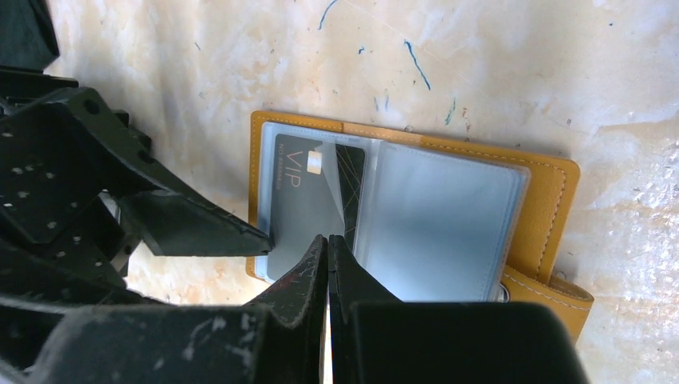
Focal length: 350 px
Estimate the distance from the camera to the grey VIP credit card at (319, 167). Tell me briefly.

About 17.5 cm from the camera.

side-to-side offset of the grey VIP credit card from fingertips
Tell me briefly.

Maybe 0.6 cm left.

